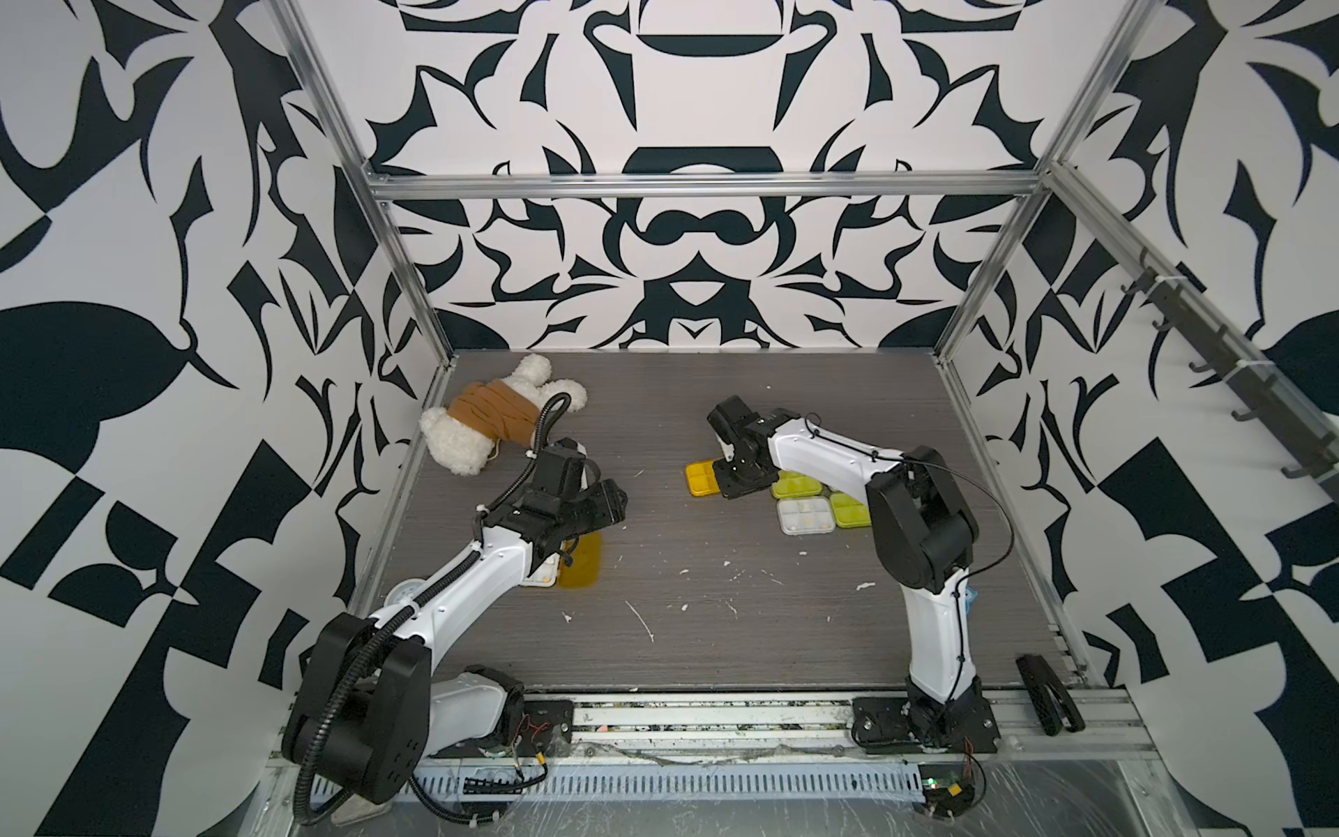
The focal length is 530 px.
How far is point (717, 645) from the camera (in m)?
0.834
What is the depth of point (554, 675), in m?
0.810
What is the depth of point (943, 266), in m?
1.116
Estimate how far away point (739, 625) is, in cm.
85.3
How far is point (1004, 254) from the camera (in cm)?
105.0
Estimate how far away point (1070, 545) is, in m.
0.911
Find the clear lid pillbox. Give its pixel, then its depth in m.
(797, 517), 0.961 m
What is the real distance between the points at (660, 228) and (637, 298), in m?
0.182
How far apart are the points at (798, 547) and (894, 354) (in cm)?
57.3
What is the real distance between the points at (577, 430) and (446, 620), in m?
0.645
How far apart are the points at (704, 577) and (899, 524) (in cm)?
43.9
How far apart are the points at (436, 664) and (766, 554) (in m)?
0.588
